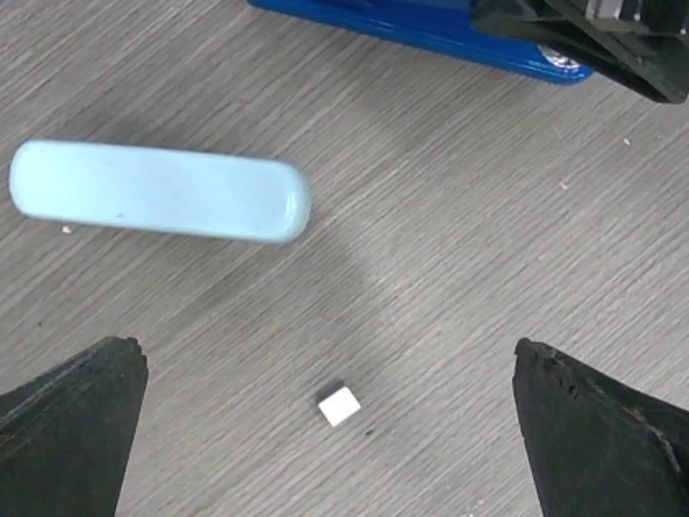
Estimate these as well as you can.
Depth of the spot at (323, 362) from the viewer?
About 27.2 centimeters.
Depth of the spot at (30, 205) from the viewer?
About 21.9 centimeters.
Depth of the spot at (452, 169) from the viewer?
About 27.4 centimeters.
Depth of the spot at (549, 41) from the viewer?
About 21.1 centimeters.
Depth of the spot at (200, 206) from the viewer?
About 21.3 centimeters.
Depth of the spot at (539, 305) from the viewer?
About 28.1 centimeters.
